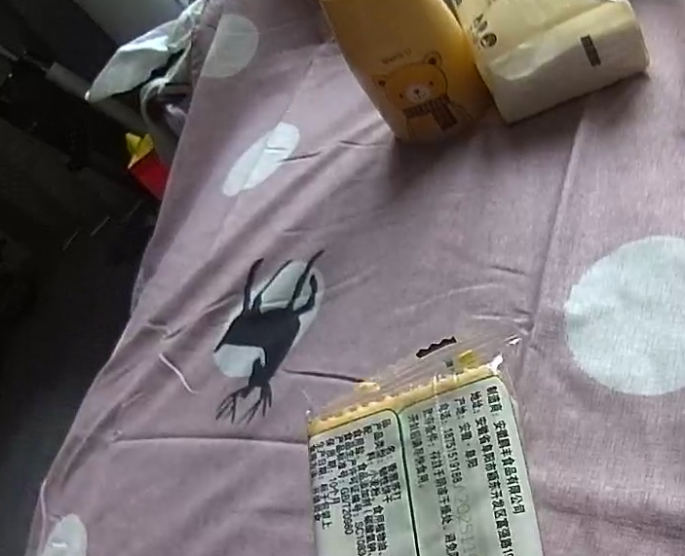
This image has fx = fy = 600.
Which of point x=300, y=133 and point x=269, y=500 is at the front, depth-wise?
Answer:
Pretty sure it's point x=269, y=500.
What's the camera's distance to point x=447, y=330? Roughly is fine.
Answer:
It's 0.25 metres away.
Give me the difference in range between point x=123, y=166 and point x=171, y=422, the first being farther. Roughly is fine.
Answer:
About 0.89 metres.
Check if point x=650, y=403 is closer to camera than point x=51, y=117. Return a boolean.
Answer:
true
